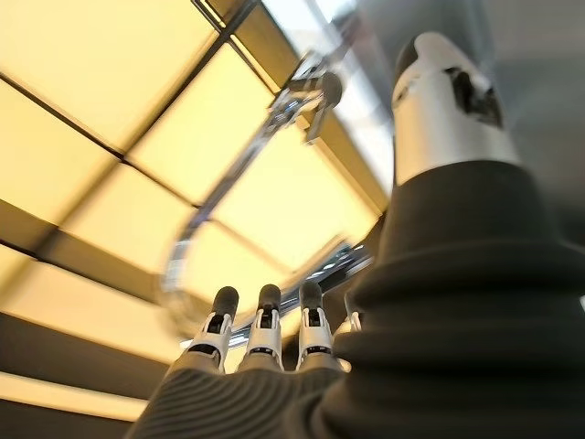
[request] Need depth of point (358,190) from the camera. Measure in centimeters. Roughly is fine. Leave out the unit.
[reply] 61
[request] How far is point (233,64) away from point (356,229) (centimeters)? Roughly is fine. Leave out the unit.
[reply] 43
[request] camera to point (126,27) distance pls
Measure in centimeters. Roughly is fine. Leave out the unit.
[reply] 33
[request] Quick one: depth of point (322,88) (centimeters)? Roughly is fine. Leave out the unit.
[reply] 33
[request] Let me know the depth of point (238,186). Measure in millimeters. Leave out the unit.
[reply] 480
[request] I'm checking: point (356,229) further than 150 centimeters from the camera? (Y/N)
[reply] N
